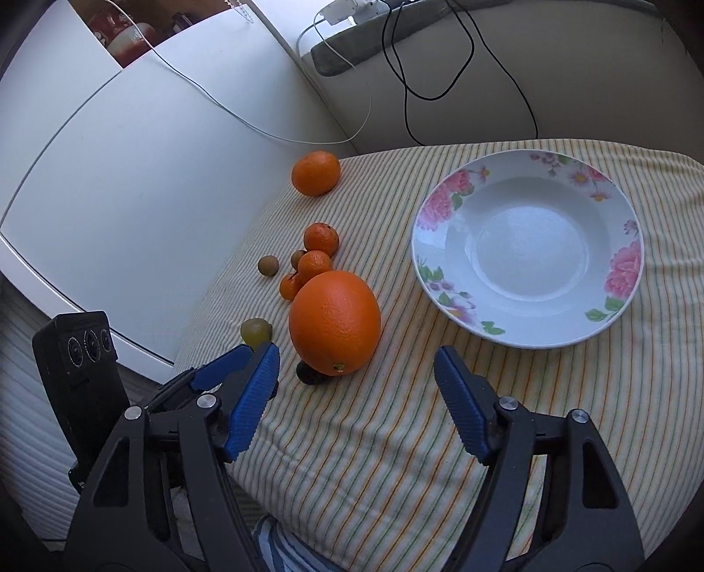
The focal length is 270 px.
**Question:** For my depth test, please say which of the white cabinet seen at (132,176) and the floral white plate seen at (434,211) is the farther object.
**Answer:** the white cabinet

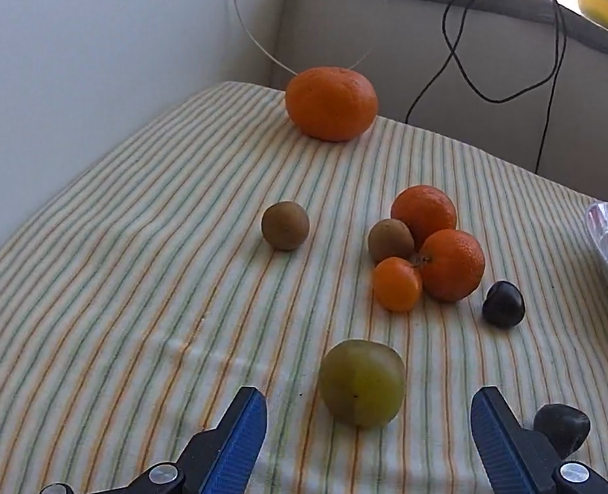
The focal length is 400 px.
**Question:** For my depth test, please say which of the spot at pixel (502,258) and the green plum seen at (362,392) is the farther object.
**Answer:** the spot at pixel (502,258)

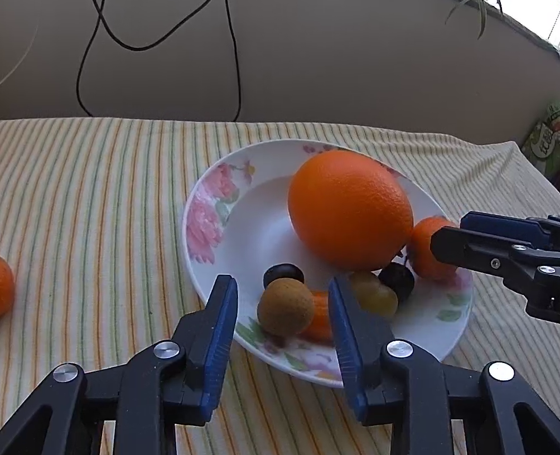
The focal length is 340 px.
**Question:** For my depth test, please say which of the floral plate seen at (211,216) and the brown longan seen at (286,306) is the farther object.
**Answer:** the floral plate

